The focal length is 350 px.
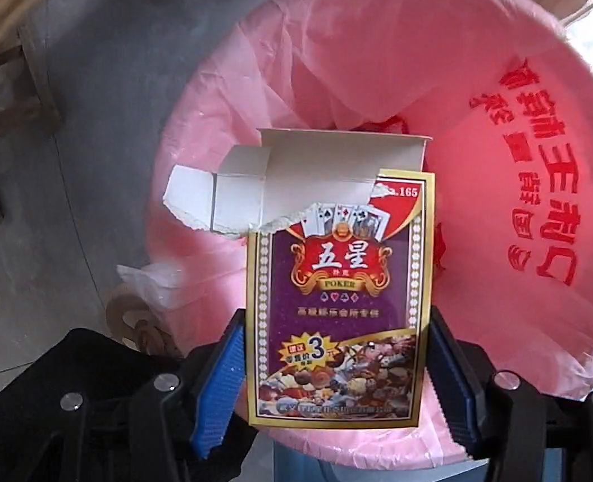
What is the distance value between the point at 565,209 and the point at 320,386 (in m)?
0.20

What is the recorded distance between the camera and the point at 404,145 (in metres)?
0.10

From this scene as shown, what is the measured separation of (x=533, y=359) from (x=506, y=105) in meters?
0.17

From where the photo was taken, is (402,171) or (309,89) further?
(309,89)

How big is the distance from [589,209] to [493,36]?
0.395 feet

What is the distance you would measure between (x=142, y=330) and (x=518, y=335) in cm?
35.8

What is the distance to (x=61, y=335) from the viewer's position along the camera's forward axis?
496 millimetres

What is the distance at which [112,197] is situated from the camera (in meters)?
0.44

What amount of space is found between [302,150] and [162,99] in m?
0.40

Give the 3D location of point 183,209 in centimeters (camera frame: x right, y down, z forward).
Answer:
(-3.7, -1.0, 10.8)

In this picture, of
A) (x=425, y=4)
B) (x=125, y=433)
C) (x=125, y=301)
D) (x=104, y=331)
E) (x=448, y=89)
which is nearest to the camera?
(x=125, y=433)

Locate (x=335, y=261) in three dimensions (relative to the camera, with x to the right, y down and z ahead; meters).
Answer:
(0.012, 0.006, 0.106)

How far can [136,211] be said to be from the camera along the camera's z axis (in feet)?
1.45

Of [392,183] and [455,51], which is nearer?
[392,183]

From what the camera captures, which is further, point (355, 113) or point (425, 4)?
point (355, 113)

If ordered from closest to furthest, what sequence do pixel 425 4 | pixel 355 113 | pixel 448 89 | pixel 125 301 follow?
pixel 425 4 → pixel 448 89 → pixel 355 113 → pixel 125 301

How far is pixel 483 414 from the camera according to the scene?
64 mm

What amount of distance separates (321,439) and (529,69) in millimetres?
235

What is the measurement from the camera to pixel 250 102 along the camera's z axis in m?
0.17

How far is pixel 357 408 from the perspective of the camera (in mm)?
105

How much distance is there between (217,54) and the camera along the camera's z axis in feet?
0.43

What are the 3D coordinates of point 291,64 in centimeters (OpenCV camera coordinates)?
(-0.5, -9.1, 16.3)

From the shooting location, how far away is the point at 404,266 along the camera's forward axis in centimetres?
10.4
